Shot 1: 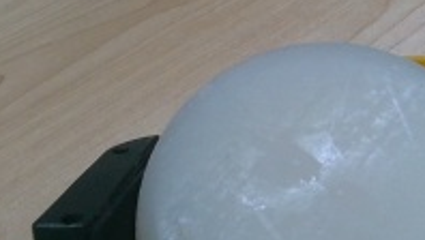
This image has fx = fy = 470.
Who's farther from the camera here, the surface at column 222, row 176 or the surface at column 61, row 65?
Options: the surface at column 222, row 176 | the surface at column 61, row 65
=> the surface at column 61, row 65
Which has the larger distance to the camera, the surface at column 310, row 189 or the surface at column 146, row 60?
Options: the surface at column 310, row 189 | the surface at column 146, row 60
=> the surface at column 146, row 60
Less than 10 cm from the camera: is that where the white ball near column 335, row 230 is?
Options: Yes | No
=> Yes
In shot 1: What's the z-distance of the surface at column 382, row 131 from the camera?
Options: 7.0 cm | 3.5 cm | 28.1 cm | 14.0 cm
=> 7.0 cm
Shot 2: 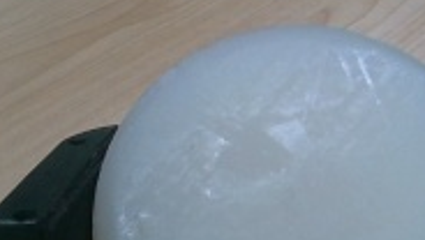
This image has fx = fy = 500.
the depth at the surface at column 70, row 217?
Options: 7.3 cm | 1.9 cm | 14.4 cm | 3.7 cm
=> 7.3 cm
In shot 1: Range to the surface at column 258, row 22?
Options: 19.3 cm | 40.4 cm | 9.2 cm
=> 19.3 cm
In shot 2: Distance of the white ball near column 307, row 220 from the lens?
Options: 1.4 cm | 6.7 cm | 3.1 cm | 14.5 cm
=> 6.7 cm
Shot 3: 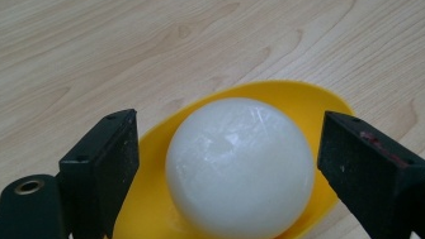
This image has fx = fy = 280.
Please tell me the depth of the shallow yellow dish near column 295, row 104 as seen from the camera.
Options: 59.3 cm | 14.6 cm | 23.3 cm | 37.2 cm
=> 14.6 cm
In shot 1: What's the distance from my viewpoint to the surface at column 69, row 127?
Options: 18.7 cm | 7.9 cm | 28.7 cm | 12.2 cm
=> 18.7 cm
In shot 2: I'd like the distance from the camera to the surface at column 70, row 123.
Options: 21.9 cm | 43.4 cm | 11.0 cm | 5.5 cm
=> 21.9 cm
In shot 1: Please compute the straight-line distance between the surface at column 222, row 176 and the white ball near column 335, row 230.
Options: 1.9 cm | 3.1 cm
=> 1.9 cm
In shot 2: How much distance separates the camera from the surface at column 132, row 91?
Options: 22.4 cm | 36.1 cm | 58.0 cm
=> 22.4 cm
